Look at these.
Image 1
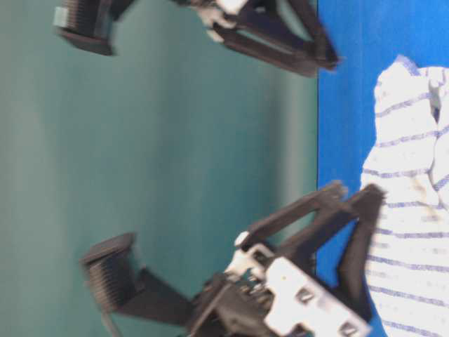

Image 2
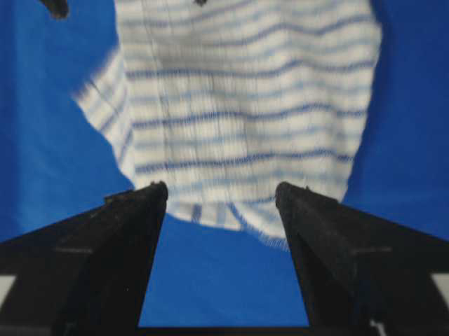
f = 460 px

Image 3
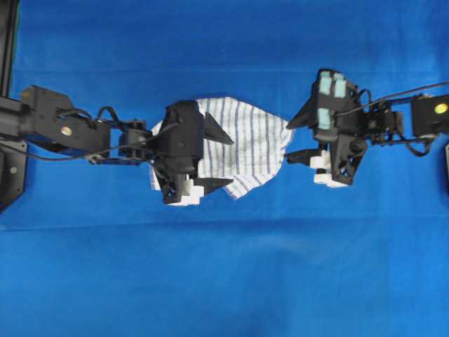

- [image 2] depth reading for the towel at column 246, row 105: 256 mm
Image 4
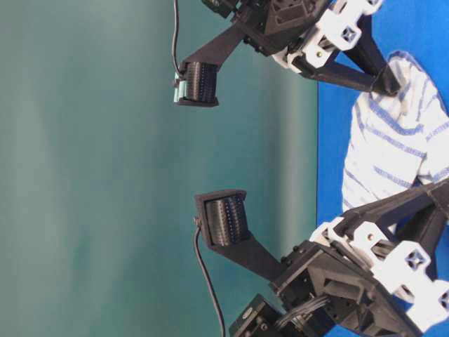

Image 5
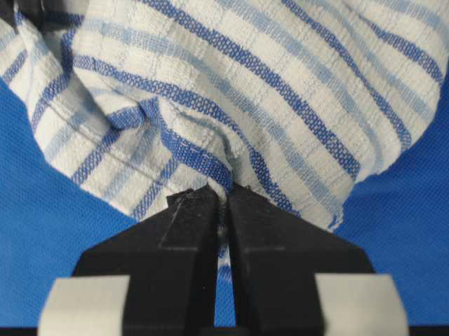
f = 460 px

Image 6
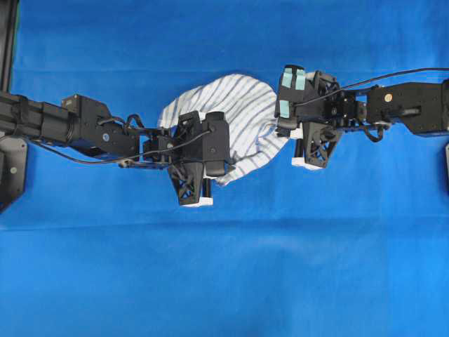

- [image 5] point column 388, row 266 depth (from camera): 195 mm
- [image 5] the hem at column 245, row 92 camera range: 163 mm
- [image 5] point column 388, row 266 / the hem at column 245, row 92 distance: 99 mm
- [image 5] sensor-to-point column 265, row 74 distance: 163 mm
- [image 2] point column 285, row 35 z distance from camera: 268 mm
